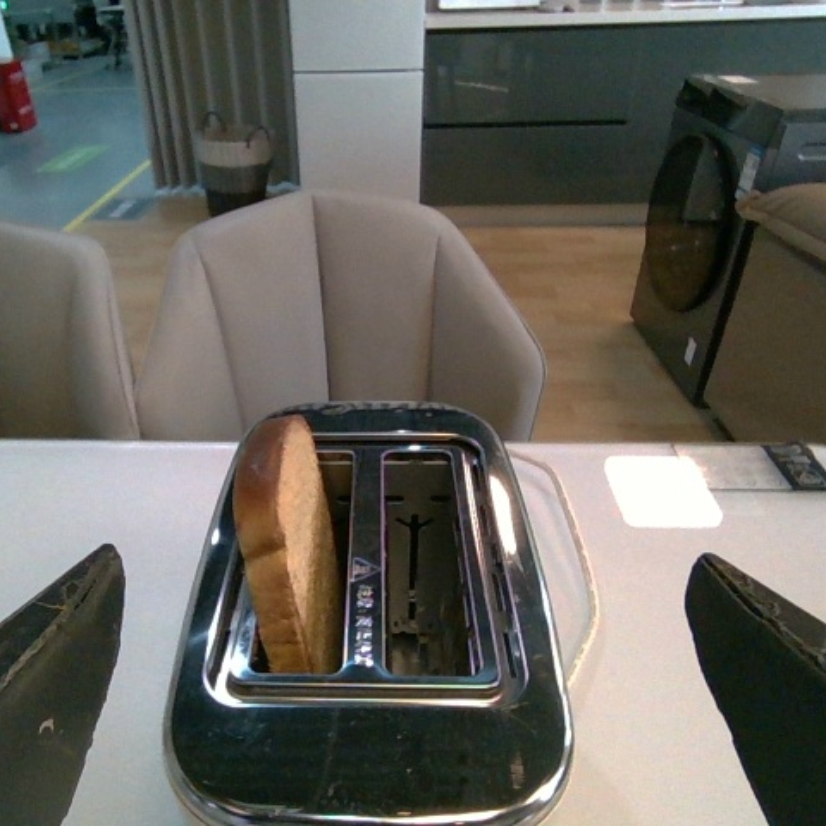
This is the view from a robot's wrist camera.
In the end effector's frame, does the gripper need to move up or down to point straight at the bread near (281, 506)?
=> Move the gripper down.
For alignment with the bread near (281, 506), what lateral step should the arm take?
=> Something like 0.035 metres left.
